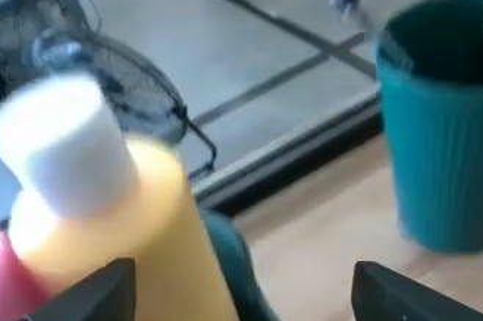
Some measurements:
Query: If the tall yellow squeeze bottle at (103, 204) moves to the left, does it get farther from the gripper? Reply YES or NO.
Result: YES
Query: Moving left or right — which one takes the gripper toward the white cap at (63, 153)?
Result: left
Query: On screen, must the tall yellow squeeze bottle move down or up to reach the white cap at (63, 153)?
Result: up
